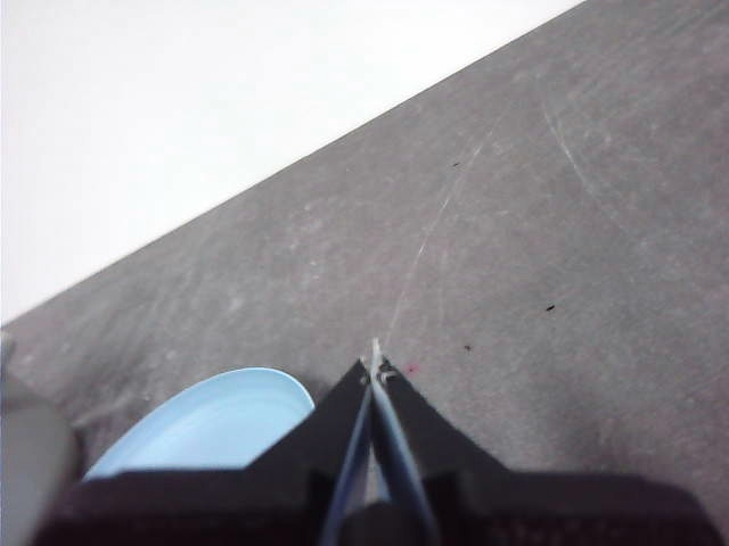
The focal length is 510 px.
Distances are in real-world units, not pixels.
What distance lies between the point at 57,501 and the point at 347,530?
36.3 centimetres

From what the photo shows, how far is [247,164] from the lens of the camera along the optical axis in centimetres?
77.4

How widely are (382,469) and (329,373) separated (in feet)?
0.806

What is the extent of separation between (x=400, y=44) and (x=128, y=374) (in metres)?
0.535

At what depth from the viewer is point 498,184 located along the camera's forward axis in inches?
16.94

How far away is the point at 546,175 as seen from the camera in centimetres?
40.4

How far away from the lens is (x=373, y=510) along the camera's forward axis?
7.3 cm

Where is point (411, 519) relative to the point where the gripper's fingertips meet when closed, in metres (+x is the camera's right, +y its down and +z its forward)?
(0.006, 0.009, -0.061)

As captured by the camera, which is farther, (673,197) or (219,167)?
(219,167)

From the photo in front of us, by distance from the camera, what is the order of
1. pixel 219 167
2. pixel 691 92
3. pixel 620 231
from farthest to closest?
pixel 219 167
pixel 691 92
pixel 620 231

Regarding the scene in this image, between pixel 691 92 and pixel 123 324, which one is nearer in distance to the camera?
pixel 691 92

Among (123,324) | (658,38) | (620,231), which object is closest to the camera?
(620,231)

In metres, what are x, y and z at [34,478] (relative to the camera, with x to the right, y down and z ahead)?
(-0.221, 0.135, 0.335)

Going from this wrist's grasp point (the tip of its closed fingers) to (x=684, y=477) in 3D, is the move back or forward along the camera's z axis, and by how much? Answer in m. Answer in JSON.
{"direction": "forward", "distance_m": 0.063}

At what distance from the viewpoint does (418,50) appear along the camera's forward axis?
0.711m

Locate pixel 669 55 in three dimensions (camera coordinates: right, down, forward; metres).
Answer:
(0.262, -0.192, 0.457)

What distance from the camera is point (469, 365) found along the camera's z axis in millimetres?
292

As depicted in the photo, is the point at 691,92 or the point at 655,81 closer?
the point at 691,92

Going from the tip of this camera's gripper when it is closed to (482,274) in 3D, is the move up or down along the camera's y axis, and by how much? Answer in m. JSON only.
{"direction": "up", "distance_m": 0.024}

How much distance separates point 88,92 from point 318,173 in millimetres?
339

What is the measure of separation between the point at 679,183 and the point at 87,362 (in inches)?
22.78

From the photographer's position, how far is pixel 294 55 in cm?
70.0

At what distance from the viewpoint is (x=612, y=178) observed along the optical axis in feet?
1.184

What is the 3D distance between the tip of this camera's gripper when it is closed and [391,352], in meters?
0.202

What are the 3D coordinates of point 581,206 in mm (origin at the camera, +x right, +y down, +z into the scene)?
(142, -45, 353)

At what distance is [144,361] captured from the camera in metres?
0.497

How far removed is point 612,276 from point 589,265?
1.8 centimetres
